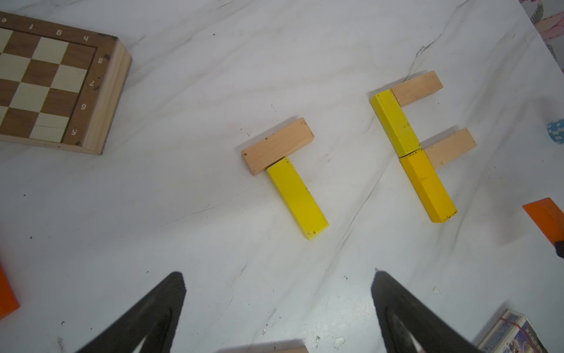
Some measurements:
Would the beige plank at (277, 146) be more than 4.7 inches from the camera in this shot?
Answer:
Yes.
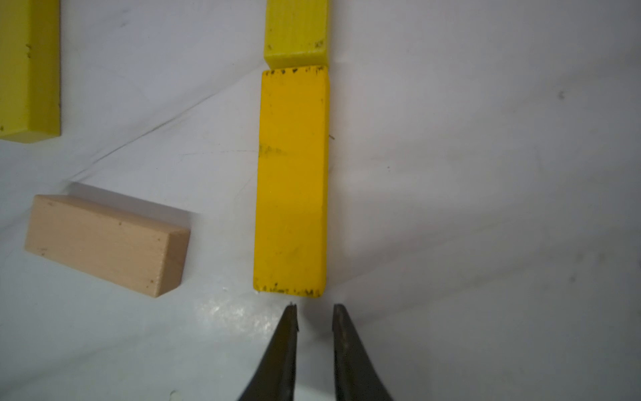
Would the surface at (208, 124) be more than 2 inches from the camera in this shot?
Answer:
Yes.
